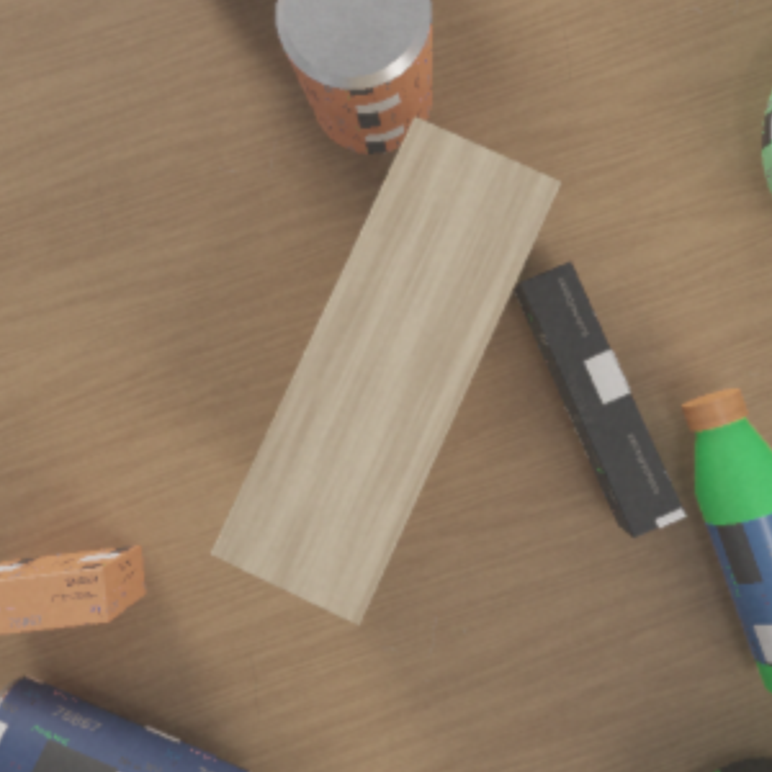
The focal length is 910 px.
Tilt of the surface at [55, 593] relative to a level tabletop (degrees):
0°
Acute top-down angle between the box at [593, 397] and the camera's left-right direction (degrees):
67°
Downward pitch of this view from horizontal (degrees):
87°
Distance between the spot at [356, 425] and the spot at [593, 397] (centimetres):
16 centimetres
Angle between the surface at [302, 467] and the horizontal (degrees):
0°
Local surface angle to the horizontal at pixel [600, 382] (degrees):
0°
